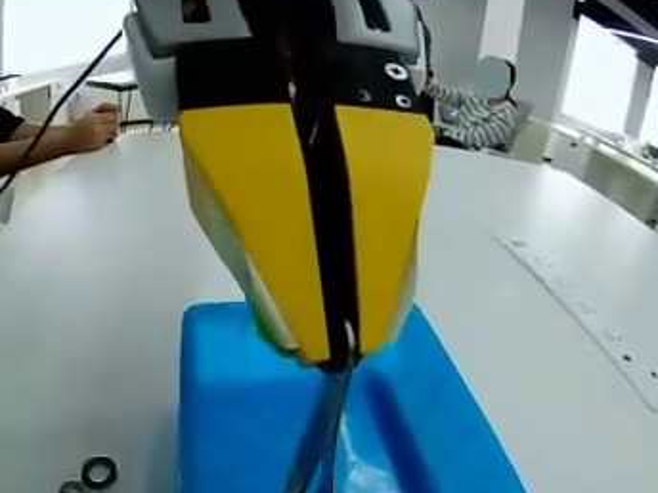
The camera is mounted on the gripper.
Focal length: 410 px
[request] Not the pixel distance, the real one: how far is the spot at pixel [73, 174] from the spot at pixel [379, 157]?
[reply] 582mm.
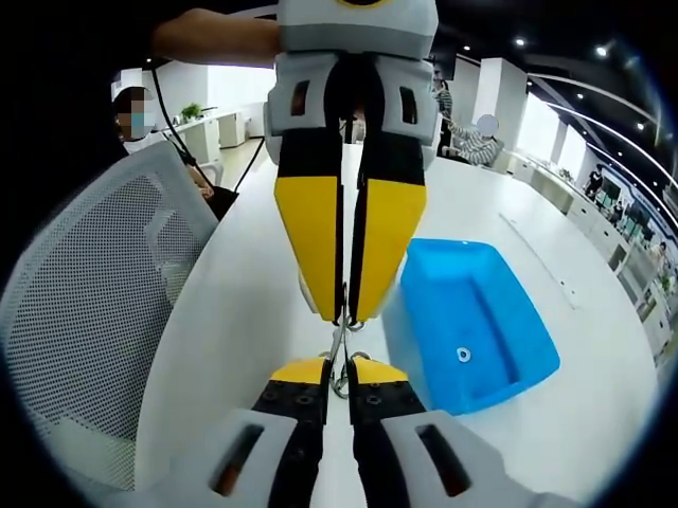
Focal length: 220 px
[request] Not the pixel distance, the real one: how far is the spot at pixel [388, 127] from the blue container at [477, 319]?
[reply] 216mm.
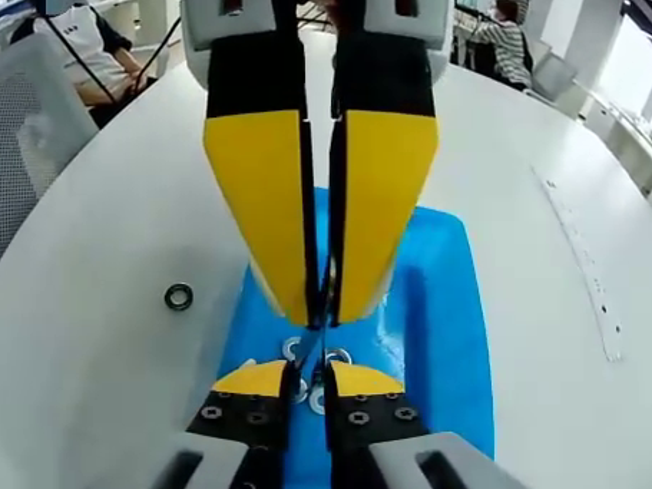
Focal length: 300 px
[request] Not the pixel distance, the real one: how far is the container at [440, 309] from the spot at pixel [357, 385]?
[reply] 105mm.
